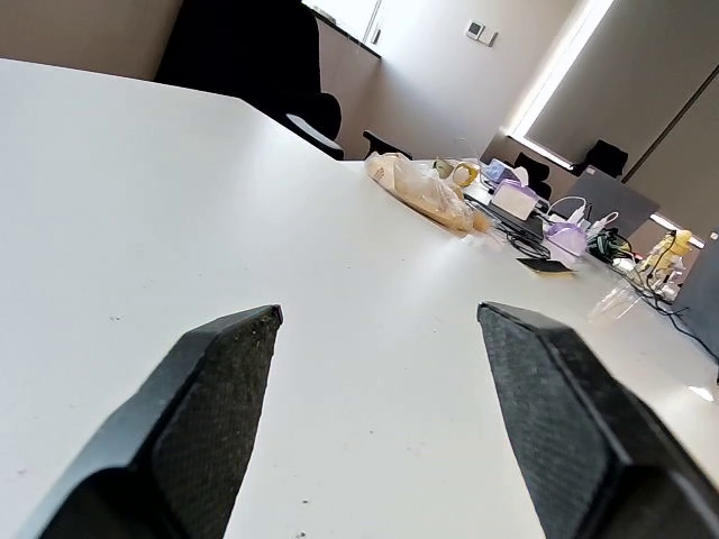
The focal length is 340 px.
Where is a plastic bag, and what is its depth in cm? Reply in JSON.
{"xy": [438, 199], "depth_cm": 54.3}
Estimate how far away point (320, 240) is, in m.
0.315
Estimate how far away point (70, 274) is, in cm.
17.1
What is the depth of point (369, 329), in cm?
24.5
